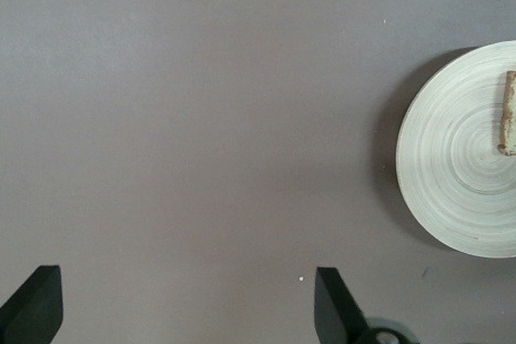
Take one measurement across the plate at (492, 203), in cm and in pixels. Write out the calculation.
True size ≈ 28.7 cm
Opposite edges: (481, 48), (481, 255)
Size in pixels = 255 − 48 = 207 px
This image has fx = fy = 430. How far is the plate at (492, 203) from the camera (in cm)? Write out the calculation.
Distance = focal length × true size ÷ size in pixels = 430 × 28.7 ÷ 207 = 59.6 cm
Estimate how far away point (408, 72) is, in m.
0.604
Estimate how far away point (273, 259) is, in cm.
64.1
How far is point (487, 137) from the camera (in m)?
0.600
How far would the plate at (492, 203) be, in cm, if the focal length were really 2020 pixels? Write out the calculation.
Distance = focal length × true size ÷ size in pixels = 2020 × 28.7 ÷ 207 = 280.1 cm
